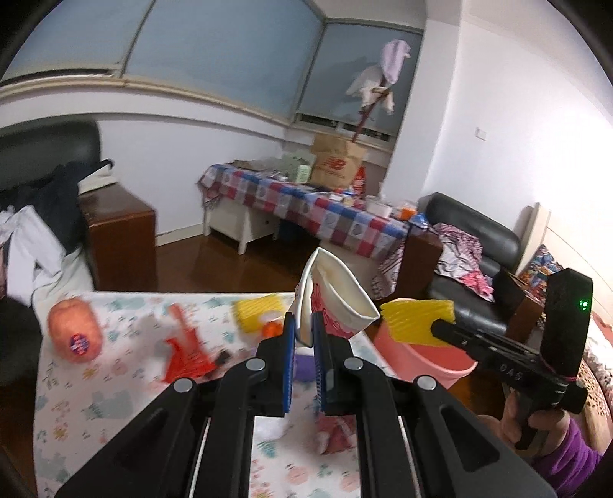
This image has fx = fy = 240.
(1) depth from camera for point x=353, y=339
[a] 37.9 cm [b] 22.2 cm
Solution: a
(2) Identify the one closer to the camera: point x=283, y=436 or point x=259, y=101.
[a] point x=283, y=436 [b] point x=259, y=101
Solution: a
(3) which is nearer, point x=484, y=286 or point x=351, y=392
[a] point x=351, y=392 [b] point x=484, y=286
Solution: a
(4) How far away does point x=163, y=192 sit from the point where this was shot?
[a] 121.2 cm [b] 57.2 cm
Solution: a
(5) depth of point x=440, y=204
[a] 63.3 cm [b] 638.5 cm [c] 136.8 cm [d] 295.6 cm
Solution: c
